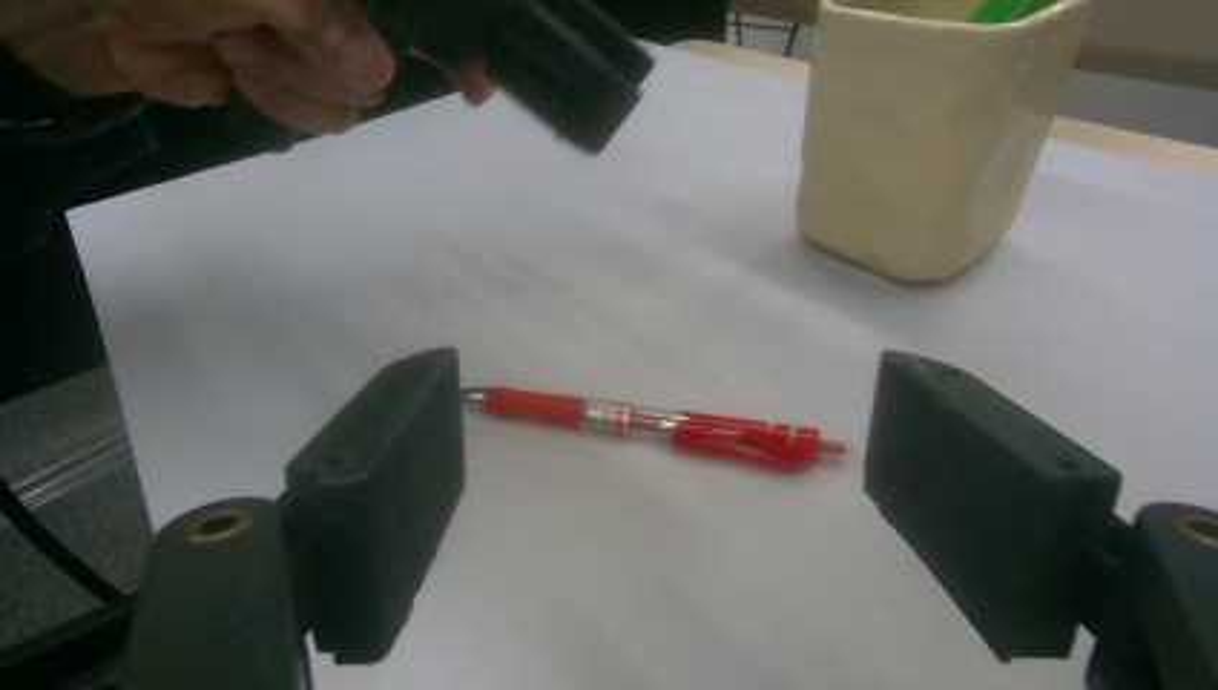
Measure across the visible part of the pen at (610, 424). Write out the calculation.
Physical span: about 13.2 cm
Opposite edges: (476, 407), (832, 453)
Span in pixels = sqrt((832 - 476)^2 + (453 - 407)^2) = 359 px
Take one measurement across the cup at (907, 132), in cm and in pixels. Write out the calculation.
Physical span: about 9.8 cm
Opposite edges: (805, 123), (1042, 145)
Span in pixels = sqrt((1042 - 805)^2 + (145 - 123)^2) = 238 px
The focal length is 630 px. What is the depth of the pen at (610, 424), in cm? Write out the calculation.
Depth = focal length * physical span / span in pixels = 630 * 13.2 / 359 = 23.2 cm
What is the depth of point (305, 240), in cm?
36.7
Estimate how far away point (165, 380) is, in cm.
28.0
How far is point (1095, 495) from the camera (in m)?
0.066
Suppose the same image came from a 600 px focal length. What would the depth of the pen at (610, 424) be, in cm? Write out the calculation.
Depth = focal length * physical span / span in pixels = 600 * 13.2 / 359 = 22.1 cm
